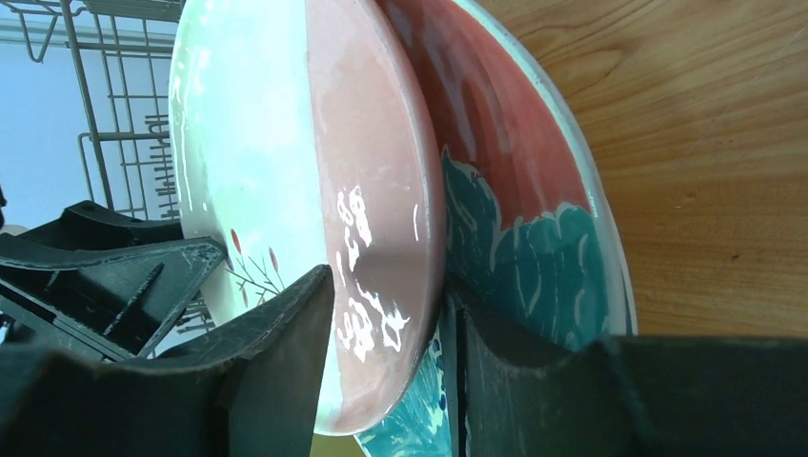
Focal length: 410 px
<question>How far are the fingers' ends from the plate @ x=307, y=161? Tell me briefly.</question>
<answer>The plate @ x=307, y=161 lies roughly 6cm from the fingertips.</answer>
